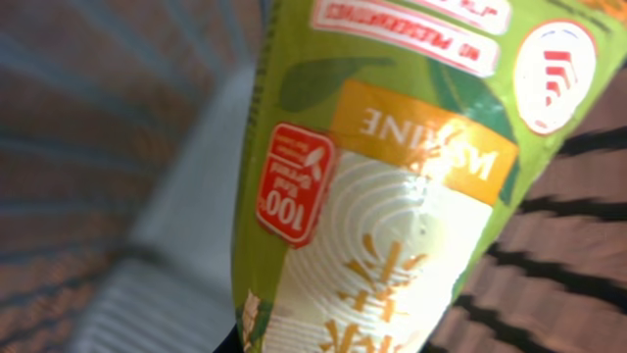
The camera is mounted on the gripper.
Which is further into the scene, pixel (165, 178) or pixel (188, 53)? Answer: pixel (165, 178)
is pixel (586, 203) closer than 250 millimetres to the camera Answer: Yes.
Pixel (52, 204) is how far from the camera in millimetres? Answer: 189
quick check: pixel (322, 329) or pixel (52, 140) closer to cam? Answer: pixel (322, 329)
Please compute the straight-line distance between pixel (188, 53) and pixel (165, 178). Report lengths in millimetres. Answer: 119
